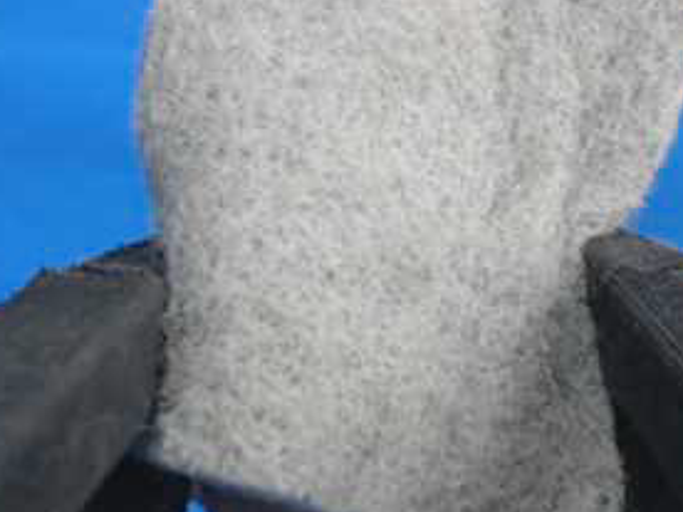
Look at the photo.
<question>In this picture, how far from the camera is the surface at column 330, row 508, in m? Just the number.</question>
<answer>0.142</answer>
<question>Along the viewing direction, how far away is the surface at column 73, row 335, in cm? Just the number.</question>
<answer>12.3</answer>
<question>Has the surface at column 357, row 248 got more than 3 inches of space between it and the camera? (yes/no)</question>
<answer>yes</answer>
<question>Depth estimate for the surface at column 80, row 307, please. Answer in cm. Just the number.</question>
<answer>13.0</answer>
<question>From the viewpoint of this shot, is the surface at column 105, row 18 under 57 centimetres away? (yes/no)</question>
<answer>yes</answer>
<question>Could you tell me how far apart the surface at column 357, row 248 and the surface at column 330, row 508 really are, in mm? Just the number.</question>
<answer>24</answer>
